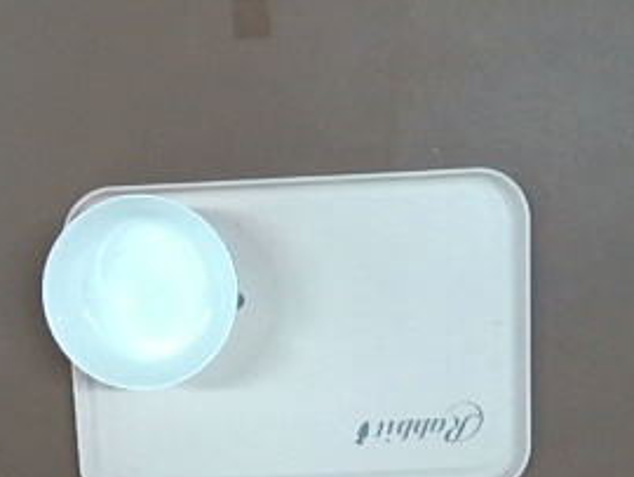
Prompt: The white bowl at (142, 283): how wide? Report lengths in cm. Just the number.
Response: 12.0

